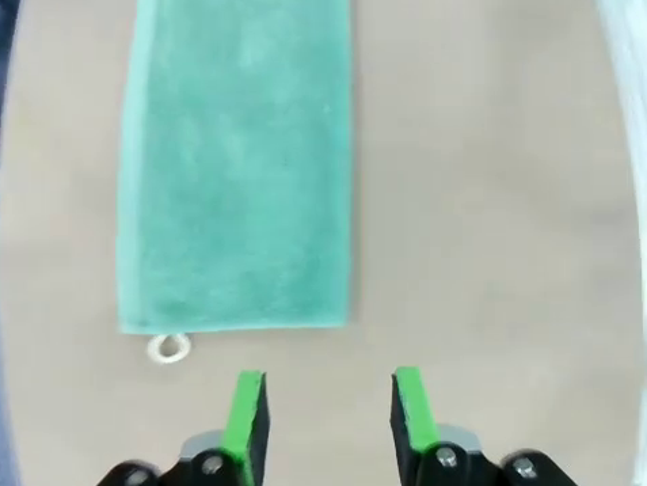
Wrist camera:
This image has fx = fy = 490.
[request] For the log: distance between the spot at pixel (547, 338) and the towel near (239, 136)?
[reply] Approx. 314 millimetres.
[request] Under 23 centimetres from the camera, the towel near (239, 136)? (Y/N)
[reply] N.
